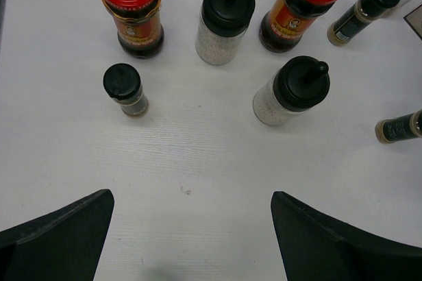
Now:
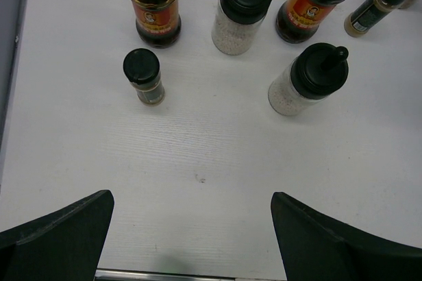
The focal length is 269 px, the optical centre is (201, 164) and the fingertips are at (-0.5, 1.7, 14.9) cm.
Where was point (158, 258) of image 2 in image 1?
[145, 271]
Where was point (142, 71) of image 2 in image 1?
[123, 86]
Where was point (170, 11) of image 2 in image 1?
[151, 24]
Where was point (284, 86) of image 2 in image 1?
[268, 97]
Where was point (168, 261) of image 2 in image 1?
[155, 274]
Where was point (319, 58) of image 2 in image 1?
[301, 71]
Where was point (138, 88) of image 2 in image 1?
[119, 102]
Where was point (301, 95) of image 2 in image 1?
[283, 107]
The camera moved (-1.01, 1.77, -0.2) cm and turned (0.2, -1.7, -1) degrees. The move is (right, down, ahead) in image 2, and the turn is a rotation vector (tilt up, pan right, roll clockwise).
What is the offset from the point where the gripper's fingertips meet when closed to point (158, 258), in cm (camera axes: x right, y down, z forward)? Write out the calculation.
Same point in image 1: (145, 271)
Lens distortion: small
Without the rotation = (145, 271) rotated by (-0.2, 1.7, 1) degrees = (151, 271)
Parallax in y = 271 - 258 = 13 px
Pixels from centre = 271 - 164 = 107 px
Depth = (focal length * move down - pixels from centre * move ahead) / parallax = (269 * 1.77 - 107 * (-0.2)) / 13 = (476.13 - (-21.4)) / 13 = 497.53 / 13 = 38.3 cm
Right of the camera = (x - centre x) * depth / focal length = (158 - 201) * 38.3 / 269 = -6.1 cm
Down from the camera = (y - centre y) * depth / focal length = (258 - 164) * 38.3 / 269 = 13.4 cm
Offset = (right, down, depth) - fingertips = (-6.1, 13.4, 38.3) - (-0.5, 1.7, 14.9) = (-5.6, 11.7, 23.4) cm
Between the fingers? no
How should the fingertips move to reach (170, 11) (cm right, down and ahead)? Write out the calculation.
Same point in image 1: (151, 24)
Lens distortion: small
Without the rotation = (151, 24) rotated by (-0.2, 1.7, 1) degrees = (162, 25)
Parallax in y = 25 - 11 = 14 px
Pixels from centre = 25 - 164 = -139 px
Depth = (focal length * move down - pixels from centre * move ahead) / parallax = (269 * 1.77 - (-139) * (-0.2)) / 14 = (476.13 - 27.8) / 14 = 448.33 / 14 = 32.0 cm
Right of the camera ≈ -3.8 cm
Down from the camera ≈ -18.4 cm
Offset = (right, down, depth) - fingertips = (-3.8, -18.4, 32.0) - (-0.5, 1.7, 14.9) = (-3.3, -20.1, 17.1) cm
Between the fingers? no
